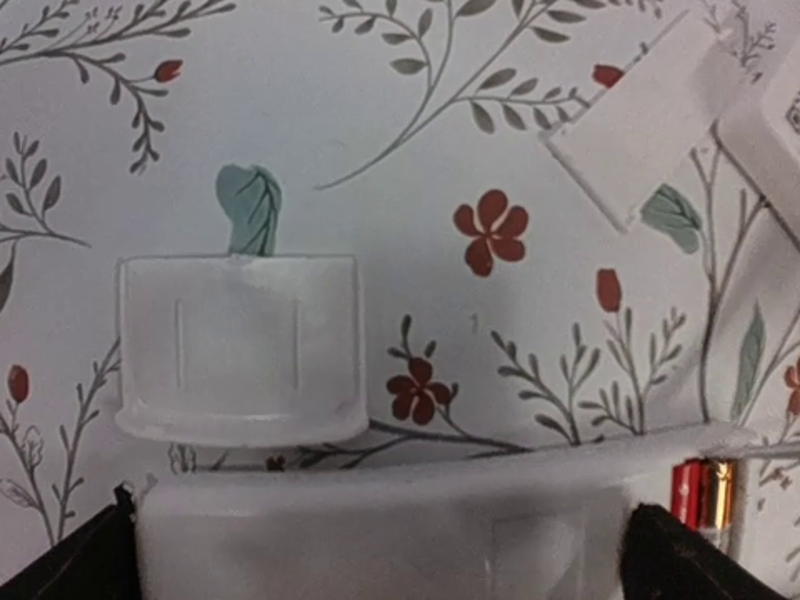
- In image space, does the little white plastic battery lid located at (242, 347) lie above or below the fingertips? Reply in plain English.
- The little white plastic battery lid located at (242, 347) appears above the fingertips in the image.
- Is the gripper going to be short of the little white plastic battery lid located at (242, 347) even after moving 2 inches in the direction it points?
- no
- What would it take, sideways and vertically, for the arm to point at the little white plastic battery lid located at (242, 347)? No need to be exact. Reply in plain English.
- The offset is 1 inch left and 1 inch up.
